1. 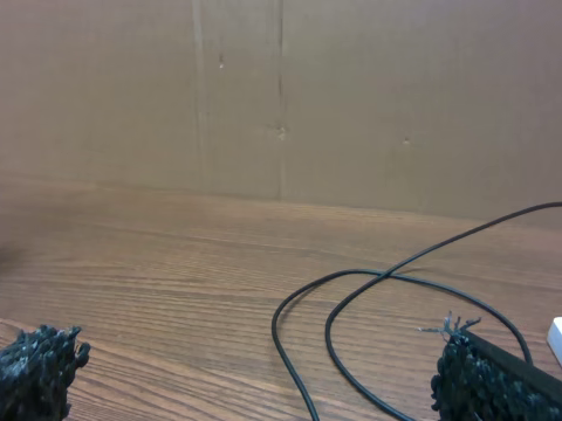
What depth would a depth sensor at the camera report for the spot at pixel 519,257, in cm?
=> about 48.7 cm
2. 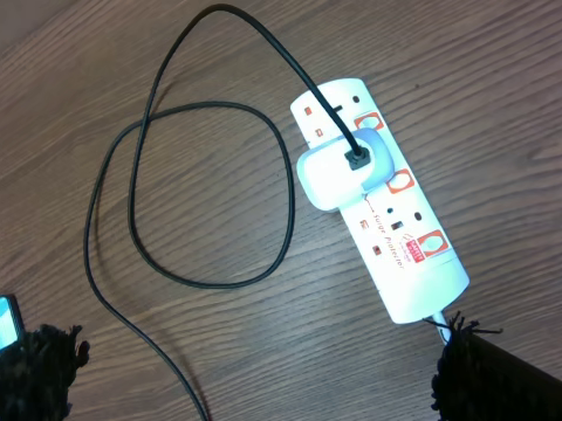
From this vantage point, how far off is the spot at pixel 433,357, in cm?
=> about 31.1 cm
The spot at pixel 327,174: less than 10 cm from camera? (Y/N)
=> N
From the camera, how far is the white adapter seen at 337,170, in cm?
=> about 28.5 cm
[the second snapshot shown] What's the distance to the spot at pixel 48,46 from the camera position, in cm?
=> about 44.3 cm
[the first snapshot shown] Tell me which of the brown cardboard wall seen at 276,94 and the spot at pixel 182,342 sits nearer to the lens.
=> the spot at pixel 182,342
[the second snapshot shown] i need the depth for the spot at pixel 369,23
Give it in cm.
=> about 35.0 cm
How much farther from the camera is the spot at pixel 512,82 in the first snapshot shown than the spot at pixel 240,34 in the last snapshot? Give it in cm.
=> 12.2 cm
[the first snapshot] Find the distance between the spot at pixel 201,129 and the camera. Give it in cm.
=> about 64.8 cm
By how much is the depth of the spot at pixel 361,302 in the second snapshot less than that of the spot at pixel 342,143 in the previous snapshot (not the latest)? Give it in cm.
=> 26.6 cm
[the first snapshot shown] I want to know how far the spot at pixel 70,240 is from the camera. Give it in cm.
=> about 54.9 cm
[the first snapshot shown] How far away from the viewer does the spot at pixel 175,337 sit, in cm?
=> about 36.9 cm
